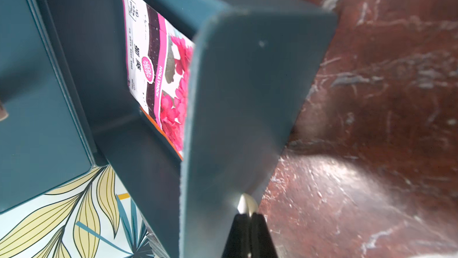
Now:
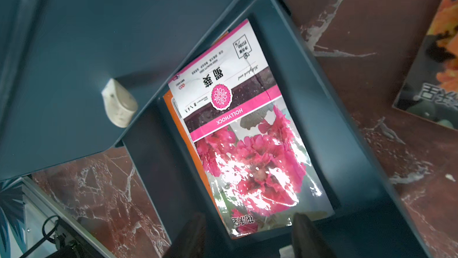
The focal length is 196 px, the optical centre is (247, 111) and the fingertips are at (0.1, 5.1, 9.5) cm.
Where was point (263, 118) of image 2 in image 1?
[174, 59]
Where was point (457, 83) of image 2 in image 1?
out of view
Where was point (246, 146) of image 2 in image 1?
[180, 99]
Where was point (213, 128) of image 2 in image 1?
[158, 103]
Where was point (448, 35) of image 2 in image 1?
out of view
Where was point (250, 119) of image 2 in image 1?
[169, 70]
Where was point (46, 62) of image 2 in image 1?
out of view
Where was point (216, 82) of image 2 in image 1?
[140, 59]
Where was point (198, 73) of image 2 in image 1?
[133, 65]
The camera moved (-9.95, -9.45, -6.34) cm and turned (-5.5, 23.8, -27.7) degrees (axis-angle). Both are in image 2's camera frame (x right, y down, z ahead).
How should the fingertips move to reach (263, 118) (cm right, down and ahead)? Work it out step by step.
Same point in image 1: (174, 59)
Lens distortion: small
With the camera's turn undone = (174, 59) rotated by (5.5, -23.8, 27.7) degrees = (108, -39)
Parallax in y = -39 − 118 = -157 px
Pixels from centre = -39 − 111 = -150 px
Depth = (focal length × move down − pixels from centre × move ahead) ÷ parallax = (196 × (-9.45) − (-150) × (-6.34)) ÷ (-157) = (-1852.2 − 951) ÷ (-157) = -2803.2 ÷ (-157) = 17.9 cm
Right of the camera = (x − centre x) × depth ÷ focal length = (263 − 247) × 17.9 ÷ 196 = 1.5 cm
Down from the camera = (y − centre y) × depth ÷ focal length = (118 − 111) × 17.9 ÷ 196 = 0.6 cm
From the fingertips = (right, down, depth) − fingertips = (1.5, 0.6, 17.9) − (0.1, 5.1, 9.5) = (1.4, -4.5, 8.4) cm
Between the fingers? no
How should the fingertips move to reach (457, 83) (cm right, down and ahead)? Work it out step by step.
Same point in image 1: out of view, so can't triangulate
Estimated depth ≈ 11.9 cm
Right of the camera = (x − centre x) × depth ÷ focal length = (457 − 247) × 11.9 ÷ 196 = 12.8 cm
Down from the camera = (y − centre y) × depth ÷ focal length = (83 − 111) × 11.9 ÷ 196 = -1.7 cm
From the fingertips = (right, down, depth) − fingertips = (12.8, -1.7, 11.9) − (0.1, 5.1, 9.5) = (12.7, -6.8, 2.4) cm
Between the fingers? no
